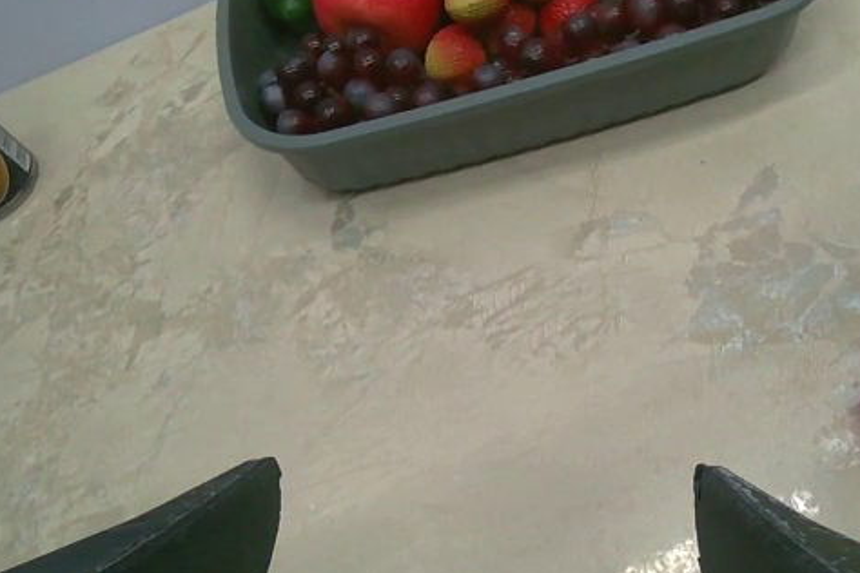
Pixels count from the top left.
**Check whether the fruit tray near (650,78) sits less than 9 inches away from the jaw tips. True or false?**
False.

